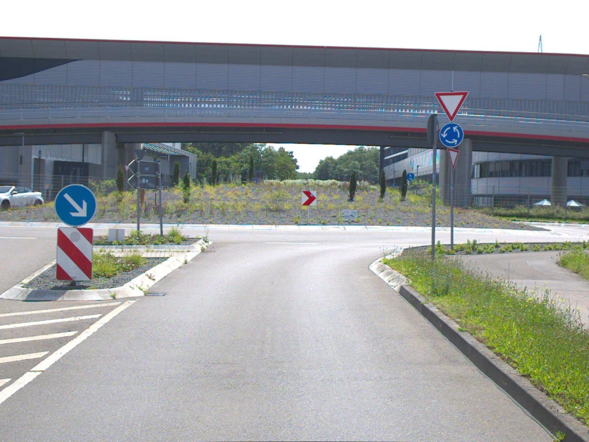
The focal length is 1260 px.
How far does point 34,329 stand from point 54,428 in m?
5.80

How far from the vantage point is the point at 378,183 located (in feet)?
188

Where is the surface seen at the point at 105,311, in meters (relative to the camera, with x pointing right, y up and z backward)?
(-2.33, -1.11, -15.60)

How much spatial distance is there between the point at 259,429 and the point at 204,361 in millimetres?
3416

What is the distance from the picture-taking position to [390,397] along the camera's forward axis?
30.6 feet

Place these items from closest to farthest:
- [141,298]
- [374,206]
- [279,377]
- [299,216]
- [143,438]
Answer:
[143,438], [279,377], [141,298], [299,216], [374,206]

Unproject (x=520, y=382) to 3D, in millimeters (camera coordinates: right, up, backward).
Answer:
(1707, -1213, -9515)

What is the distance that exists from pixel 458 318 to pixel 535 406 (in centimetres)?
506

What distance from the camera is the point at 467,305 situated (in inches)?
576

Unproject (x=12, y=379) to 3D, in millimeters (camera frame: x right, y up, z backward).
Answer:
(-2235, -1249, -10008)

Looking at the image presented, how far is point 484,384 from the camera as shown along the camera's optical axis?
1008cm

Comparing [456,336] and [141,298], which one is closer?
[456,336]

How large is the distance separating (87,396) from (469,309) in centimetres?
607

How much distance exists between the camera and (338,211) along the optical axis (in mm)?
46515

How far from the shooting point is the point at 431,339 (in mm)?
13185

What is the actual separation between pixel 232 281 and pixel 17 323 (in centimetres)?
688

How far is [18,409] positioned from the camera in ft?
28.8

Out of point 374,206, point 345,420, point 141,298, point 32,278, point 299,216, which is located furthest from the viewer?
point 374,206

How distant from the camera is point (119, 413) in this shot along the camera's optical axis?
8537 mm

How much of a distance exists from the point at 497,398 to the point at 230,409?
6.80ft

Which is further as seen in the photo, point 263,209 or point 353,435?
point 263,209

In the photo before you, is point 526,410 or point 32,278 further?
point 32,278

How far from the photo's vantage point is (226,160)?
61.8 meters
